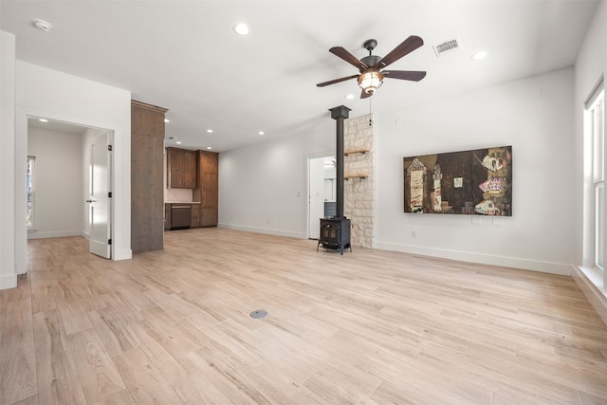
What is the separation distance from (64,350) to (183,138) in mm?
6675

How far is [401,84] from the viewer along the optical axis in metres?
3.82

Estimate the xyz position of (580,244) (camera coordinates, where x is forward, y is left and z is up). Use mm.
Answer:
(2924, -3306, -497)

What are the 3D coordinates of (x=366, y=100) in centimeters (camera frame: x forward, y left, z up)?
(450, -116, 188)

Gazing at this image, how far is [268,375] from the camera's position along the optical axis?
140cm

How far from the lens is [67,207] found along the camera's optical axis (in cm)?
659

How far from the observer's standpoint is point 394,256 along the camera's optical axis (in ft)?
14.3

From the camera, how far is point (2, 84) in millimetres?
2621

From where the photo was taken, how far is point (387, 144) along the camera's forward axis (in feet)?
16.2

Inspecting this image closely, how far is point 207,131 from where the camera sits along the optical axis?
21.4ft

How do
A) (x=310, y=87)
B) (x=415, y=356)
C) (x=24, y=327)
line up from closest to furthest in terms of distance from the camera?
(x=415, y=356), (x=24, y=327), (x=310, y=87)

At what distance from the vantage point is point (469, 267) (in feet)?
11.9

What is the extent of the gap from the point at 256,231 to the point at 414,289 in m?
5.72

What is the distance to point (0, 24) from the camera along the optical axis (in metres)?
2.52

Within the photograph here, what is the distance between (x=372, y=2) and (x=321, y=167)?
452 centimetres

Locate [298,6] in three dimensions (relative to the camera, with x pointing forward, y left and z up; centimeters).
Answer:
(229, 5, 184)

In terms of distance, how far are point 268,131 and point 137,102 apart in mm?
2938

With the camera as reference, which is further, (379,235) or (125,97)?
(379,235)

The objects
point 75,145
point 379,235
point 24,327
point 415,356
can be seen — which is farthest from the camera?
point 75,145

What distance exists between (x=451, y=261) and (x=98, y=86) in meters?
6.23

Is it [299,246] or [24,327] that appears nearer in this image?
[24,327]

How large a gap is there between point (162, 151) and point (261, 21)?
3318mm

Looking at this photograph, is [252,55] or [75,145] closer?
[252,55]
